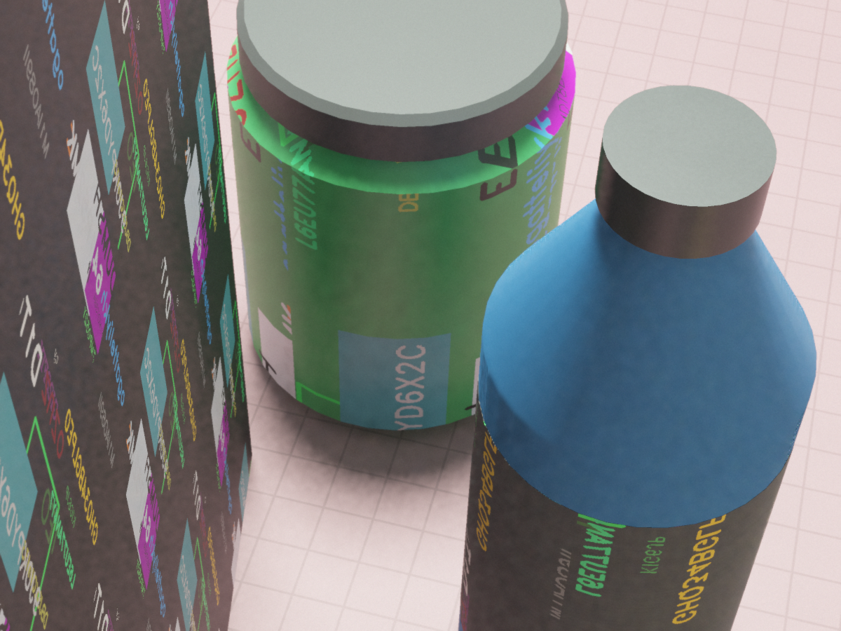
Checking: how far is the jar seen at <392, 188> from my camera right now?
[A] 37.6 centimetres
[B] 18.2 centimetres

A

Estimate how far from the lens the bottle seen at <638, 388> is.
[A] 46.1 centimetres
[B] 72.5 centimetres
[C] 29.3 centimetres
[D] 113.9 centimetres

C

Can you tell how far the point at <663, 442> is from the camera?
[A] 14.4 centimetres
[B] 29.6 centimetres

B

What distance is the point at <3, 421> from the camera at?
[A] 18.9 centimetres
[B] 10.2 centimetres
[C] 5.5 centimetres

A

